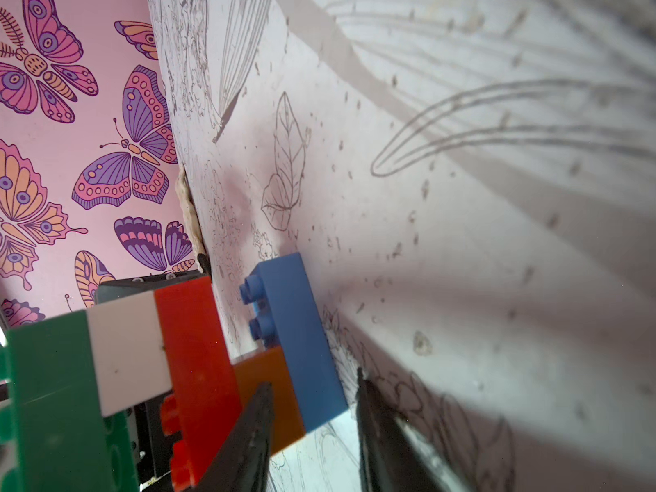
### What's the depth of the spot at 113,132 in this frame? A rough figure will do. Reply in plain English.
Looking through the camera, the spot at 113,132 is about 0.54 metres away.

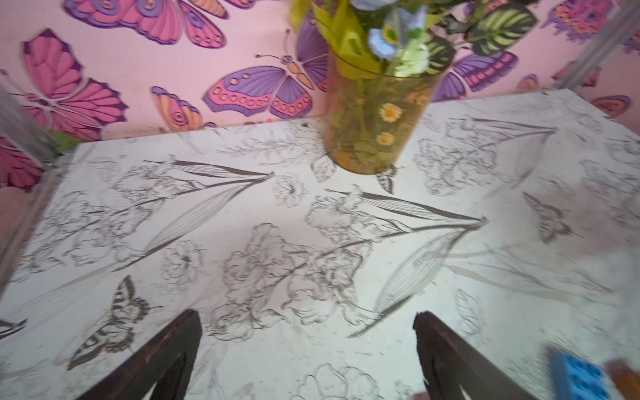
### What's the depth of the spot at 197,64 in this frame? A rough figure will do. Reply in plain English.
Looking through the camera, the spot at 197,64 is about 0.39 metres away.

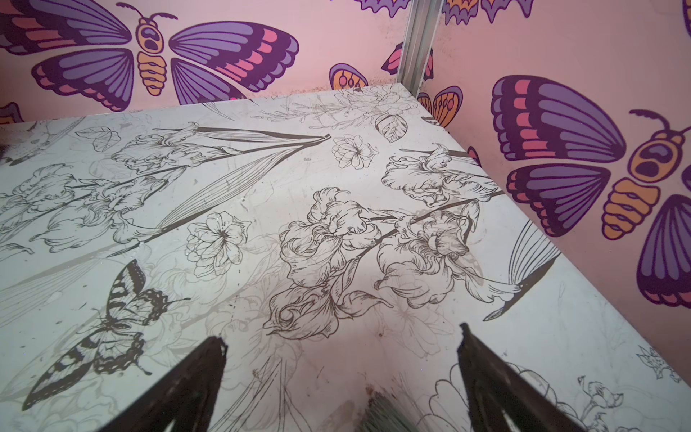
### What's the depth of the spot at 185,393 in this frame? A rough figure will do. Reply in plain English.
Looking through the camera, the spot at 185,393 is about 0.07 metres away.

